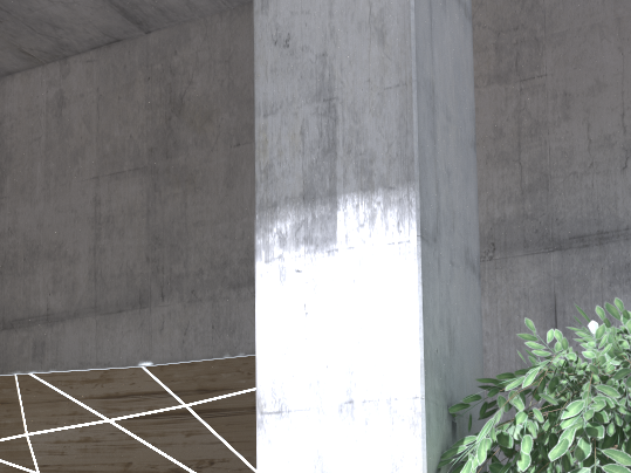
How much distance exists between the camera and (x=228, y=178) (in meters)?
6.68

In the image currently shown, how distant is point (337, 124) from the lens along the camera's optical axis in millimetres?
2483

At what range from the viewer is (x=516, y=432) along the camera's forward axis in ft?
7.38

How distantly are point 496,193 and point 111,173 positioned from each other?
2647 millimetres

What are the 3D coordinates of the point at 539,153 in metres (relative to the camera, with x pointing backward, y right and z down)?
(-5.89, 1.19, -0.42)

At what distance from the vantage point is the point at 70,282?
23.0 feet

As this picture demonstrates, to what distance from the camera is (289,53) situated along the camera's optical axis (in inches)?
102

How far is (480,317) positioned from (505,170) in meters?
3.33

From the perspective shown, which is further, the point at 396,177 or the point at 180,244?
the point at 180,244

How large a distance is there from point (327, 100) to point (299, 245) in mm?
344

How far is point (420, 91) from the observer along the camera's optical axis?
2459 millimetres

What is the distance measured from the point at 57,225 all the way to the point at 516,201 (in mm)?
3159

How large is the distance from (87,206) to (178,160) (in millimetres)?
756

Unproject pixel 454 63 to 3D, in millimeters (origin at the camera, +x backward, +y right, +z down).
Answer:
(-2760, 341, -419)

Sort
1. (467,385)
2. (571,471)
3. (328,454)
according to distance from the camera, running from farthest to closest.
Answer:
(467,385) > (328,454) > (571,471)

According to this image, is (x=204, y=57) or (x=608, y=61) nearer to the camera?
(x=608, y=61)

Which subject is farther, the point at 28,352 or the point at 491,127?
the point at 28,352

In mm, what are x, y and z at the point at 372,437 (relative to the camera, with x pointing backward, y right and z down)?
(-2237, 129, 435)

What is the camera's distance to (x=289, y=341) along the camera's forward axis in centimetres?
238

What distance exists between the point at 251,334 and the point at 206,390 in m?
0.45

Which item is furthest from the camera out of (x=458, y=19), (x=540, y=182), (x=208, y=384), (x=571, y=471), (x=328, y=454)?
(x=208, y=384)

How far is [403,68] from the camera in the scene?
245 centimetres

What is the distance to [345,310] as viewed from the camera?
2.35 meters
